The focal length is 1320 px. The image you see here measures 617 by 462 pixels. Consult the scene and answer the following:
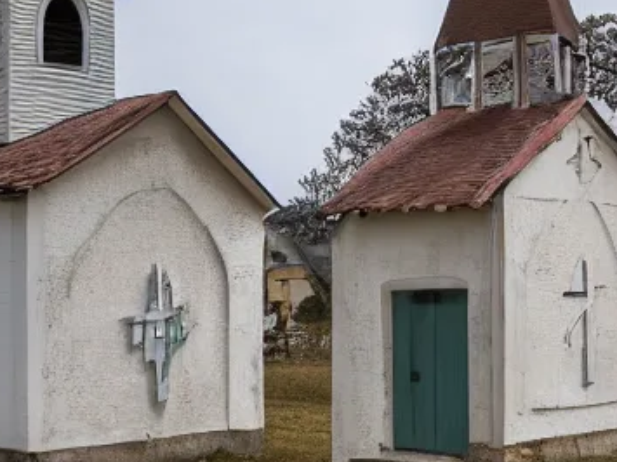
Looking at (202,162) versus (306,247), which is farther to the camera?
(306,247)

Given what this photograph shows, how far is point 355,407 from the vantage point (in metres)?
15.3

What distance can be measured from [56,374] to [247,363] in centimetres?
275

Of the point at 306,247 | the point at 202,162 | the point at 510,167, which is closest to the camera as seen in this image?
the point at 510,167

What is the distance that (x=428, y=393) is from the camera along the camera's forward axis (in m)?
14.9

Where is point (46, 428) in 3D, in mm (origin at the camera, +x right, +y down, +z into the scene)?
(-2909, 2185, 14965)

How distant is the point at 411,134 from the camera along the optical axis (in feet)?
55.5

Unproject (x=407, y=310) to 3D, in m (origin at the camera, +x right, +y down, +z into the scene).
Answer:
(1.14, 0.91, 15.14)

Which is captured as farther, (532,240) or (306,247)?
(306,247)

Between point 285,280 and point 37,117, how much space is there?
25.6m

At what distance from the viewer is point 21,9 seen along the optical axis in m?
18.0

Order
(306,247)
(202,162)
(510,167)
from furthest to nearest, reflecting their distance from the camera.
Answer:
(306,247) → (202,162) → (510,167)

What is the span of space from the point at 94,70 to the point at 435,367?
6.96m

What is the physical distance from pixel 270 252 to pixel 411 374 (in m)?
37.3

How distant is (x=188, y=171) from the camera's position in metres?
16.6

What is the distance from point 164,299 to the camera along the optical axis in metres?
16.2

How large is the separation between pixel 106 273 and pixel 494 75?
5.39m

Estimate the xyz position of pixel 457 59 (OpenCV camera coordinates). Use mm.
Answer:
(1931, -2213, 16872)

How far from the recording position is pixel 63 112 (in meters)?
18.3

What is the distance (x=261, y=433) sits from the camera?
17077 mm

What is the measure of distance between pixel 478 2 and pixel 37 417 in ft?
24.2

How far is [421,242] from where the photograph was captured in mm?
14852

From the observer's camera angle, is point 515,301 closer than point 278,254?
Yes
